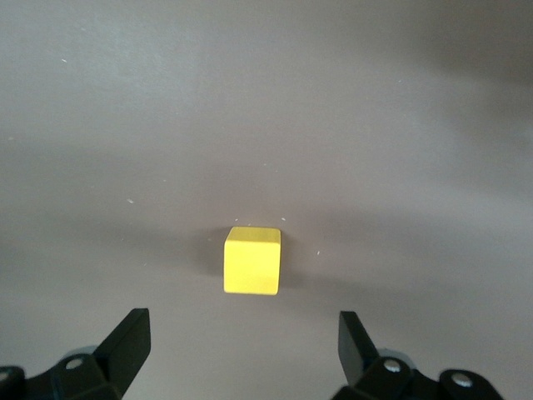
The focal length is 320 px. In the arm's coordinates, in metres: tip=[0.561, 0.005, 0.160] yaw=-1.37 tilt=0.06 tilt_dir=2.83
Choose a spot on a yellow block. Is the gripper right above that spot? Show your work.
Yellow block: at (252, 249)
Going straight down, the gripper lands at: (258, 248)
Gap right in the image ≈ -0.005 m
Gap up in the image ≈ -0.001 m
Image right, in the arm's axes = (cos(yaw), sin(yaw)) = (cos(-1.37), sin(-1.37)) = (0.199, -0.980)
Image up, in the arm's axes = (-sin(yaw), cos(yaw)) = (0.980, 0.199)
Move = gap right × image right + gap up × image up = -0.005 × (0.199, -0.980) + (-0.001) × (0.980, 0.199) = (-0.002, 0.005) m
New position = tip + move = (0.561, 0.005) + (-0.002, 0.005) = (0.559, 0.010) m
Distance to move = √((-0.002)² + 0.005²) = 0.005 m
Lined up (within 0.02 m)? 0.005 < 0.02, so yes
